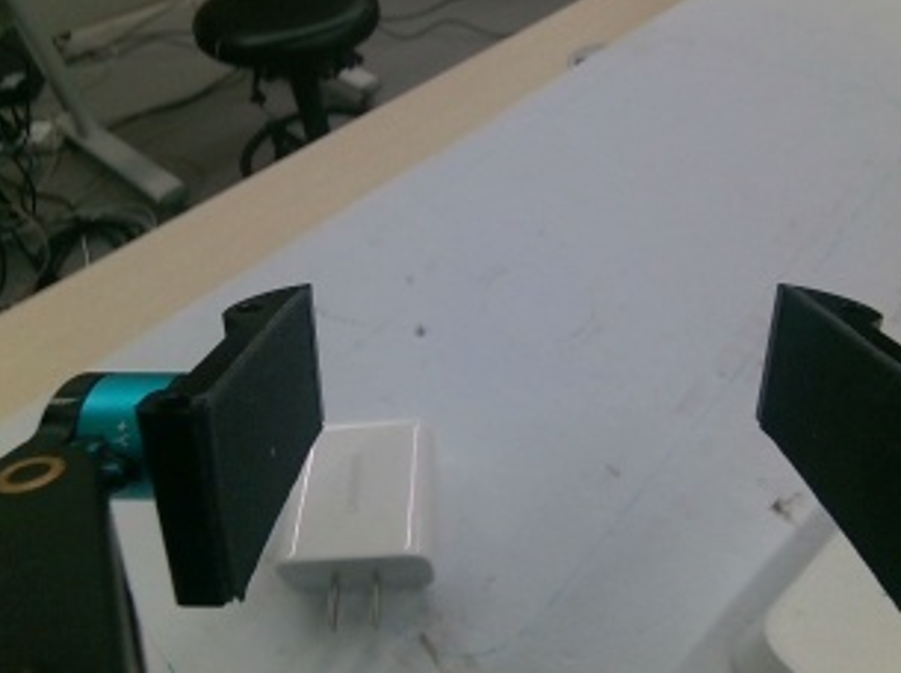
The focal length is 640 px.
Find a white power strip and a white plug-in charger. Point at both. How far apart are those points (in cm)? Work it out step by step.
White power strip: pixel (831, 630), depth ≈ 16.7 cm
White plug-in charger: pixel (355, 538), depth ≈ 18.7 cm
Gap in the image plane ≈ 13.0 cm
Depth gap = 18.7 - 16.7 = 2.0 cm
Total distance = sqrt(gap in the image plane^2 + depth gap^2) = sqrt(13.0^2 + 2.0^2) = 13.2 cm
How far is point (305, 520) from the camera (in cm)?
19.1
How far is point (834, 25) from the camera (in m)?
0.461
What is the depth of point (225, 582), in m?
0.072
